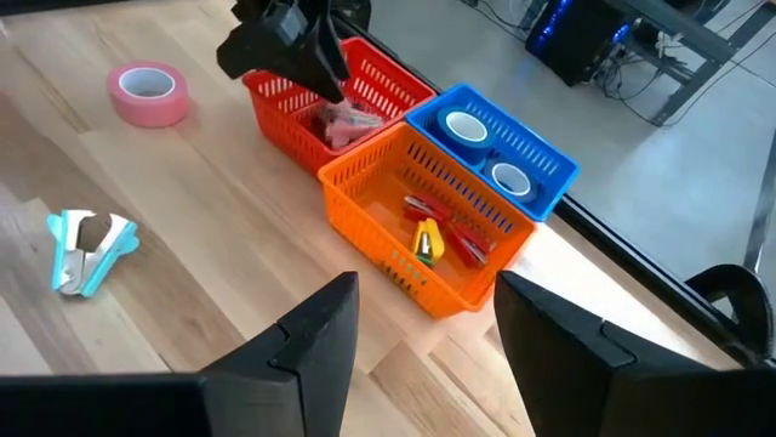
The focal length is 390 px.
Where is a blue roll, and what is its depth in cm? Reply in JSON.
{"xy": [464, 135], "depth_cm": 37.8}
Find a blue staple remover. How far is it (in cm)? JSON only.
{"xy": [81, 267], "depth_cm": 24.5}
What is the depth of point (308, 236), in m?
0.32
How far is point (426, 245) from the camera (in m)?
0.33
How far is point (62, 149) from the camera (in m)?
0.30
